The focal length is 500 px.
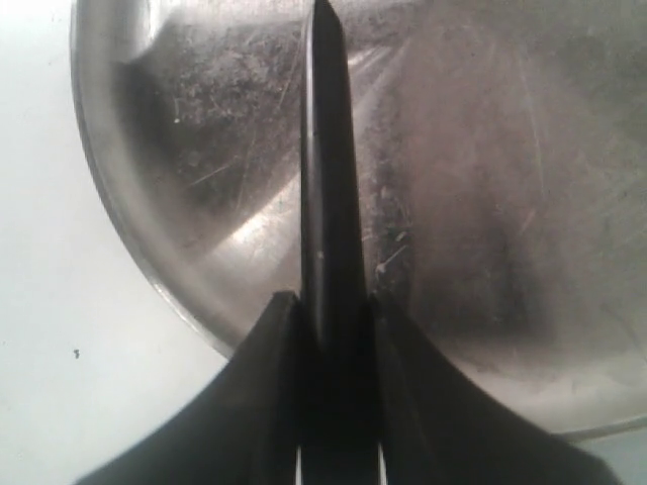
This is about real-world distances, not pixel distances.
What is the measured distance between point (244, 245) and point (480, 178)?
76mm

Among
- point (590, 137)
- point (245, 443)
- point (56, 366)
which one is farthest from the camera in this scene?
point (56, 366)

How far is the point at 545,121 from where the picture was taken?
0.472 feet

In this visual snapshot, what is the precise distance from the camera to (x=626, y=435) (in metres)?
0.13

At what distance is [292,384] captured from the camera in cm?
9.6

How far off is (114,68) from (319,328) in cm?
13.6

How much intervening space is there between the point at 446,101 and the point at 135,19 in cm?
11.8

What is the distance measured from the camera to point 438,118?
0.500ft

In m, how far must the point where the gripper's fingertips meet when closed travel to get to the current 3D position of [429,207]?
0.06

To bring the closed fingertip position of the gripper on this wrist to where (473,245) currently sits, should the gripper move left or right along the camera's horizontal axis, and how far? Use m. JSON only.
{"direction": "right", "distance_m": 0.042}

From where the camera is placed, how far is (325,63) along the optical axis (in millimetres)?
121

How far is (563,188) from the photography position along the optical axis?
140 mm

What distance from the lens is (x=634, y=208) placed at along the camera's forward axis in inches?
5.34

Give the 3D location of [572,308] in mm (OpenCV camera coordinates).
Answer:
(67, 24, 135)

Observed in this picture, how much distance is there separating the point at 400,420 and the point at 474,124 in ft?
0.32

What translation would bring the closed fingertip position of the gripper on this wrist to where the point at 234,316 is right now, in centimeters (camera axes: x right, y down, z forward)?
(-2.9, -0.3, 3.7)

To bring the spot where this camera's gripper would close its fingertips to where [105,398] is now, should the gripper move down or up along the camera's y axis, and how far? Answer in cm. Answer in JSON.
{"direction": "down", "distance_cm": 3.1}

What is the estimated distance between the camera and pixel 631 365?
128mm

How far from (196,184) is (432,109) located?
0.08 meters

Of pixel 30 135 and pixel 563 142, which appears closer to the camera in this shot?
pixel 563 142

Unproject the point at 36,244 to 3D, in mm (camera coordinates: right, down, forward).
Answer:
(-113, 10, 199)

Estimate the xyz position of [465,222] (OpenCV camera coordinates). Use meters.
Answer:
(0.042, 0.001, 0.147)

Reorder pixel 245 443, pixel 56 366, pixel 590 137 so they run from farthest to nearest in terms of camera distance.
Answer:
pixel 56 366, pixel 590 137, pixel 245 443

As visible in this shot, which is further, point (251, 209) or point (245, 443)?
point (251, 209)

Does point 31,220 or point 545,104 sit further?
point 31,220

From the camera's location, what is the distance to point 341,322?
102 millimetres
